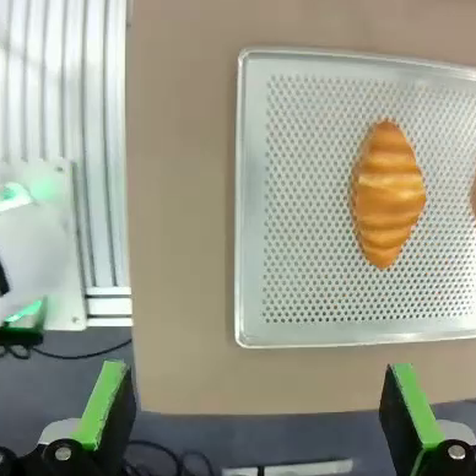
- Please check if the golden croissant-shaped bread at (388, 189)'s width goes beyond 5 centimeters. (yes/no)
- yes
